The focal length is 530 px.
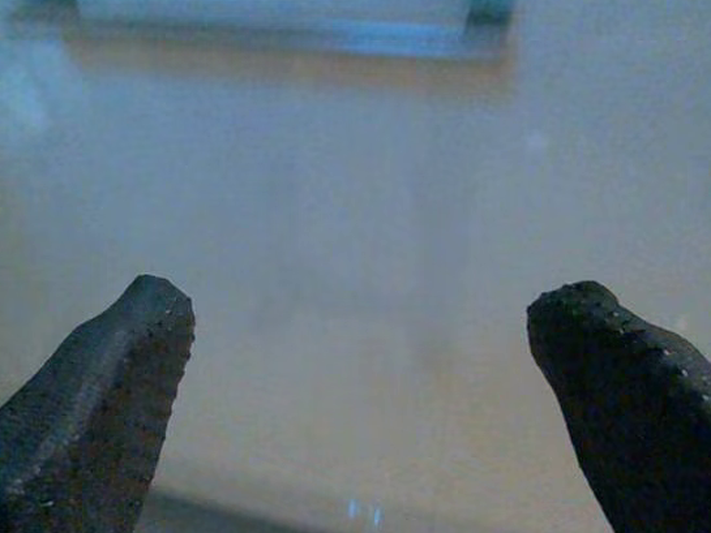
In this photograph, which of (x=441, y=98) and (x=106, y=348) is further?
(x=441, y=98)

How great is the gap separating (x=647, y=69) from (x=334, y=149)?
13.5cm

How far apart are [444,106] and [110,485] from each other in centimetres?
20.4

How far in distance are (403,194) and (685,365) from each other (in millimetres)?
206

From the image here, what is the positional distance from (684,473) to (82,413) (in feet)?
0.246

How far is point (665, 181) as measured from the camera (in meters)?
0.236

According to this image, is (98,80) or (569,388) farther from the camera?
(98,80)

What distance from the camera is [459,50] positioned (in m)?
0.203

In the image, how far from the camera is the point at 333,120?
0.810 ft

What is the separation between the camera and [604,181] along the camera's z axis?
242mm

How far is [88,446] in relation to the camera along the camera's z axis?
6.1 cm

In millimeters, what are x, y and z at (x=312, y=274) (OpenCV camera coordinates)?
(-28, 5, 332)

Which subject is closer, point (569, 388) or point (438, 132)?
point (569, 388)

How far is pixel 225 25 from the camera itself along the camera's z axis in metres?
0.207

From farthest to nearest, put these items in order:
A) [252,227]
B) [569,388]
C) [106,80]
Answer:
[252,227], [106,80], [569,388]

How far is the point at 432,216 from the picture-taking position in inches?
10.91

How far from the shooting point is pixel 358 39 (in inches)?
8.01

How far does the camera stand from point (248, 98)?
24.7cm

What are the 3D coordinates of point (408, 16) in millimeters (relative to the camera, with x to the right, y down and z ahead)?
(20, -96, 201)

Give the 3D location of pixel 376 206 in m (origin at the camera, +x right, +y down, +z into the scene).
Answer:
(0.010, -0.032, 0.280)

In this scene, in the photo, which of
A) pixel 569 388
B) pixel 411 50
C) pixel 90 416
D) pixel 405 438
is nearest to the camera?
pixel 90 416

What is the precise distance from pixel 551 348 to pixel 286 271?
252mm

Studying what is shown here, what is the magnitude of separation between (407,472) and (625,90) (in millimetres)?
395
